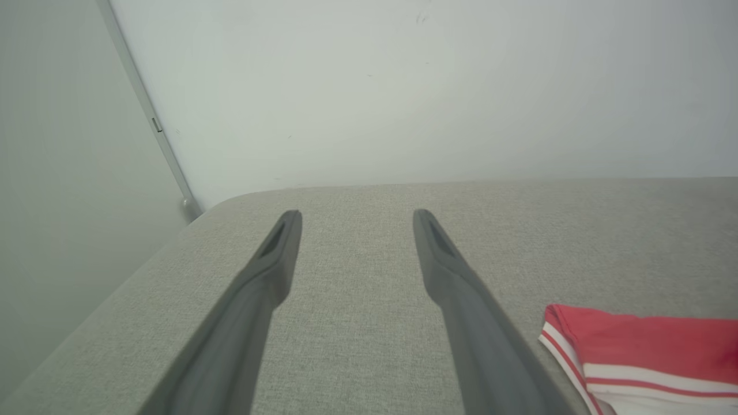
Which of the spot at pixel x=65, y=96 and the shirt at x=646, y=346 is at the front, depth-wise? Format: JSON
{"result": "shirt at x=646, y=346"}
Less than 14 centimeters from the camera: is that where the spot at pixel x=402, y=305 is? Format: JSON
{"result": false}
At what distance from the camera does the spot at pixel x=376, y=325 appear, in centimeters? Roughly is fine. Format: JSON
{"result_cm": 24}
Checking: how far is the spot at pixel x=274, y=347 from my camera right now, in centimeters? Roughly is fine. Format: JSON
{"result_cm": 23}
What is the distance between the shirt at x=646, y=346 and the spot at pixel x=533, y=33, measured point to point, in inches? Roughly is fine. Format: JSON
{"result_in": 21}
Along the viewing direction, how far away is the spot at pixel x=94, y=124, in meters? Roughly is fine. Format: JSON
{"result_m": 0.56}
